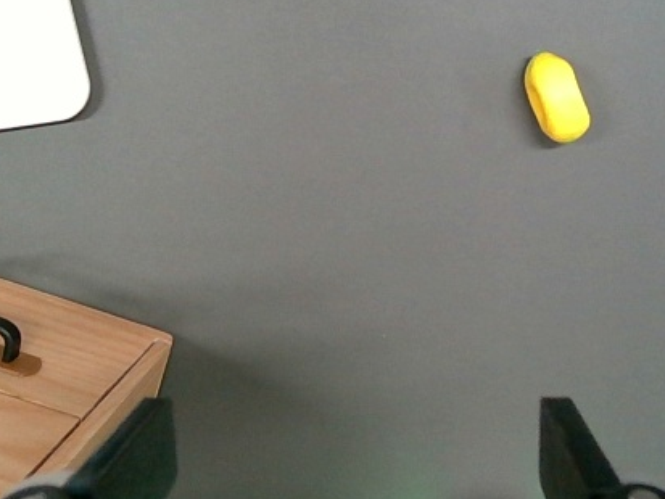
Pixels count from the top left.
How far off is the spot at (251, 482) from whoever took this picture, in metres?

About 0.72m.

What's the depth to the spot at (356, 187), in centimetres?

About 61cm.

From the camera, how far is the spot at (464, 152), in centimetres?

About 59cm.

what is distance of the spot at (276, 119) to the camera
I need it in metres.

About 0.60m.

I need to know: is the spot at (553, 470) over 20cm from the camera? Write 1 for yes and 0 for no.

0

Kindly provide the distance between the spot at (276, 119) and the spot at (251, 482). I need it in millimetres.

About 404mm.

